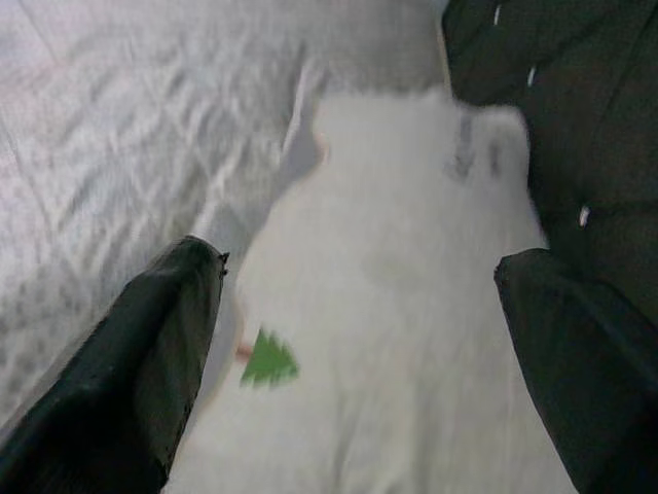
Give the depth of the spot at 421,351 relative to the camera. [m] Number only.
0.287

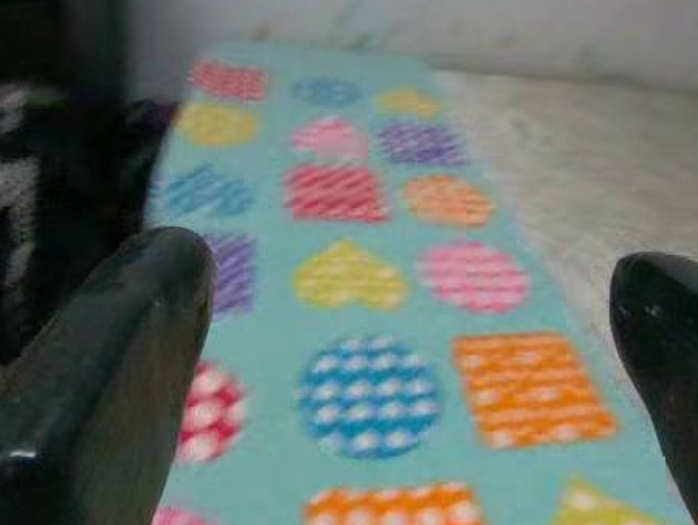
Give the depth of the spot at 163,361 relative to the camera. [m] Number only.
0.080

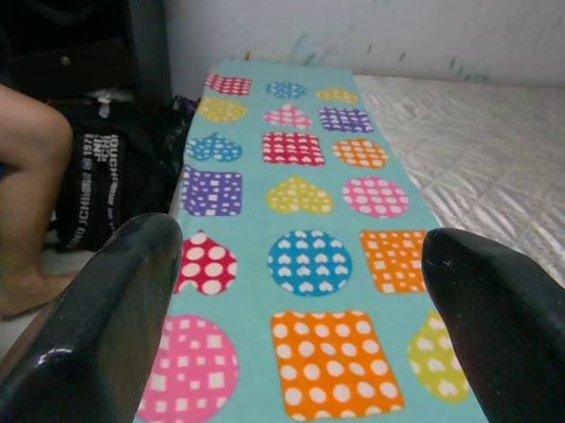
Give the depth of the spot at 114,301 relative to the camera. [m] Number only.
0.062

